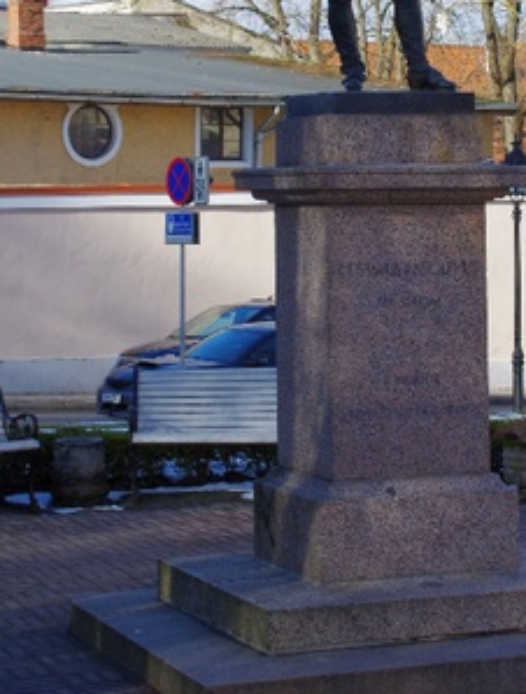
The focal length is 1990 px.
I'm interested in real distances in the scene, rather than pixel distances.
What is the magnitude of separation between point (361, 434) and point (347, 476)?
202 mm

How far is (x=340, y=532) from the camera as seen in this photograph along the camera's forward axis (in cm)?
909

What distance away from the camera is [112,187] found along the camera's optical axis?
94.0 feet

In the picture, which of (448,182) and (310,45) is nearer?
(448,182)

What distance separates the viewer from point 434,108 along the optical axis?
30.4 ft

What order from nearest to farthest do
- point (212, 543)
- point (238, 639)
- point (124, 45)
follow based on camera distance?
1. point (238, 639)
2. point (212, 543)
3. point (124, 45)

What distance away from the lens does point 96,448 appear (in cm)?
1493

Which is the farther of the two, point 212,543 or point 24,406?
point 24,406

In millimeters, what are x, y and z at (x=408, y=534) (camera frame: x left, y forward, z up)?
(-667, 9186, -857)

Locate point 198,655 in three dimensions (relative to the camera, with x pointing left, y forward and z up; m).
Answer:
(0.28, 8.83, -1.34)

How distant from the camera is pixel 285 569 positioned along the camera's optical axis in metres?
9.47

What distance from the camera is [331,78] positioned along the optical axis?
42.8 meters

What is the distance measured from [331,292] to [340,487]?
90 cm

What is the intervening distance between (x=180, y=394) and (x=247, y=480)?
0.96 metres

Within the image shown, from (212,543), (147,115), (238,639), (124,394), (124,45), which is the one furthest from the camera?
(124,45)

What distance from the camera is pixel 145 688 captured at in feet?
29.6

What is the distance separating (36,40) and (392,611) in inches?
1370

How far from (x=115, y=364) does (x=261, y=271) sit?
3.01 metres

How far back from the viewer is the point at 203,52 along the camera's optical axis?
48746 mm

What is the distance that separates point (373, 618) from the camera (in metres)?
8.82

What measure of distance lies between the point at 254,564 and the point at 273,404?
5.40 meters

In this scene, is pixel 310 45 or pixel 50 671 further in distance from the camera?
pixel 310 45

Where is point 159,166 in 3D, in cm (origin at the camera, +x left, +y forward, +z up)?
(185, 3567, 323)
